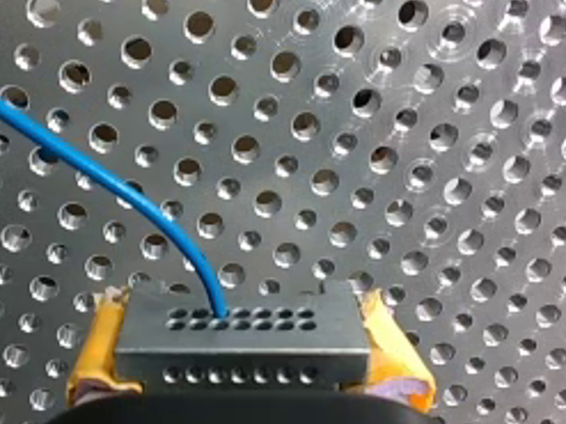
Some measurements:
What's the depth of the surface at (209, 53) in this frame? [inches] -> Around 8.1 inches
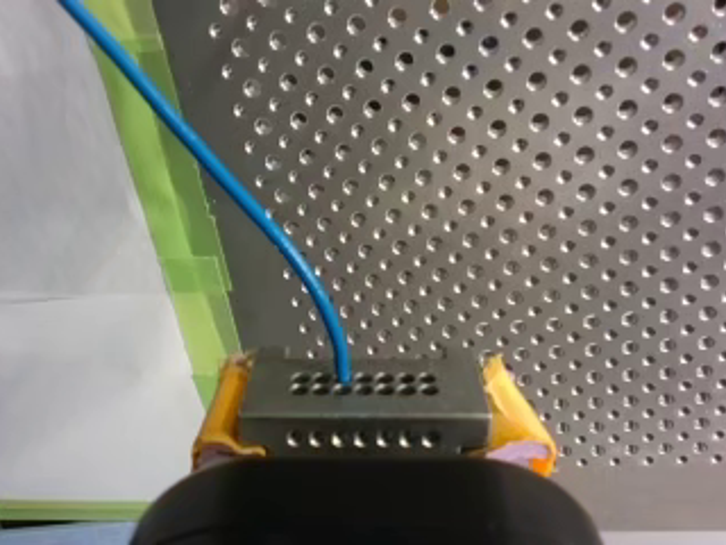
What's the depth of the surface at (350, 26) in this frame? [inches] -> Around 13.1 inches
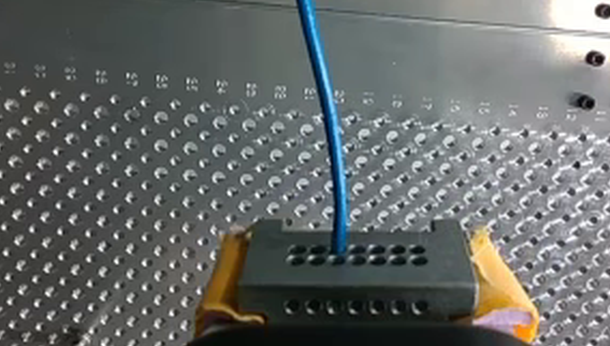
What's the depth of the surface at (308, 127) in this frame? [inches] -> Around 17.6 inches
